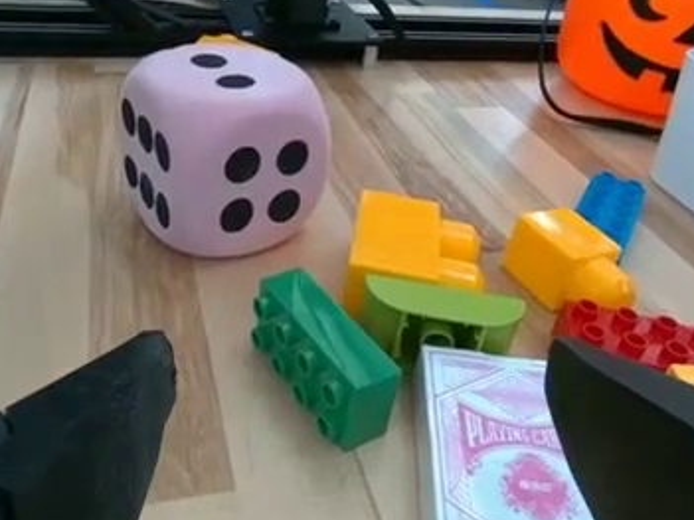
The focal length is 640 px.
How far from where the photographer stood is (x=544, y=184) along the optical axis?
415 millimetres

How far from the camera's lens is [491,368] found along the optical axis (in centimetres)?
24.2

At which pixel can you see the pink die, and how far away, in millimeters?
(222, 145), 265 millimeters

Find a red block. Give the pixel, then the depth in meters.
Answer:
[649, 339], 0.268 meters

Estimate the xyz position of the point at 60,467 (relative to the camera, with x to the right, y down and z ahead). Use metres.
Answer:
(-0.031, 0.022, 0.067)

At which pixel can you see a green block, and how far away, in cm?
(325,352), 21.9 cm

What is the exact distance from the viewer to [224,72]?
0.942 ft

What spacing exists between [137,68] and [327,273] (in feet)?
0.421

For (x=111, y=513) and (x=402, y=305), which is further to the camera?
(x=402, y=305)

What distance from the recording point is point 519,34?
0.626m

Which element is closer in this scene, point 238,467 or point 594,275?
point 238,467

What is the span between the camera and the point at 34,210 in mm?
315

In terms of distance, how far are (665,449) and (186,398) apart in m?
0.184

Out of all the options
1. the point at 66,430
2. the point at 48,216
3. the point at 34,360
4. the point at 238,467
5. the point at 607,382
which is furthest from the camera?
the point at 48,216

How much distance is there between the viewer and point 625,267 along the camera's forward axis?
349 mm

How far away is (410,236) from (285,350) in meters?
0.081

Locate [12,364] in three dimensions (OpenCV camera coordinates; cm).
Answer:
(-12.6, 4.0, 23.3)

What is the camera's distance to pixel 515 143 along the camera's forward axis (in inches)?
18.27

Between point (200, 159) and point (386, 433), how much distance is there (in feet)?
0.435

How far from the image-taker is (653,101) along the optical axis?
0.516 meters
